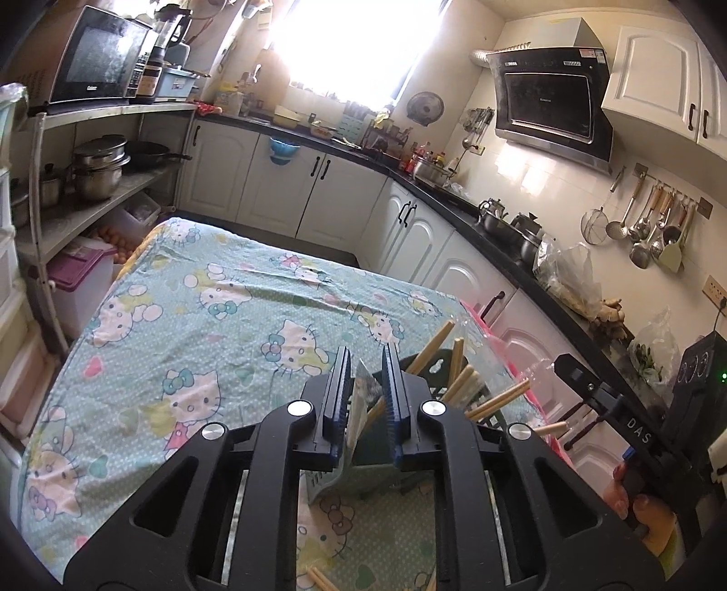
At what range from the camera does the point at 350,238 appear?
1.86 metres

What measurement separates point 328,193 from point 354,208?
0.20m

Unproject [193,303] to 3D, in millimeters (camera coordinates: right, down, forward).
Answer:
(-244, 19, 352)

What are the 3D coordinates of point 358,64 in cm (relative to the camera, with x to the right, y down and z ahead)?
(-3.5, -176.2, 167.2)

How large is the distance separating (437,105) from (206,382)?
2382 mm

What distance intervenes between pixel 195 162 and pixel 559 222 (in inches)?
78.38

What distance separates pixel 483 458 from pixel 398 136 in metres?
2.25

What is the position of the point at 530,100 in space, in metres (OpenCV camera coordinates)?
(0.924, -1.048, 1.077)

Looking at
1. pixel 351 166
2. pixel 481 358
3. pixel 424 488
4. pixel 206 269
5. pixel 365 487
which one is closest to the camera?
pixel 365 487

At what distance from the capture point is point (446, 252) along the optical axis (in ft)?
3.38

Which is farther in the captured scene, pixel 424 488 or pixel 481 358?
pixel 481 358

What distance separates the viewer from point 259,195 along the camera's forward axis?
1.54 m

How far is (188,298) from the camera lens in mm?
356

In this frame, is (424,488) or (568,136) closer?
(424,488)

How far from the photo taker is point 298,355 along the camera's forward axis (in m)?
0.37

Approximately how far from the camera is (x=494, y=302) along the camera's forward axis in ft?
2.44

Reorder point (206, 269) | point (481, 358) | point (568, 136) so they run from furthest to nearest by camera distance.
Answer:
point (568, 136)
point (481, 358)
point (206, 269)

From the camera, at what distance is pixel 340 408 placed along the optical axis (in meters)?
0.08

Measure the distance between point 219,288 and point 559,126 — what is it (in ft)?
5.13

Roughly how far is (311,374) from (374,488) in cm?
16.9

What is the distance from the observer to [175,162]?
117.5cm

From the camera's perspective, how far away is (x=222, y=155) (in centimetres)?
133.5
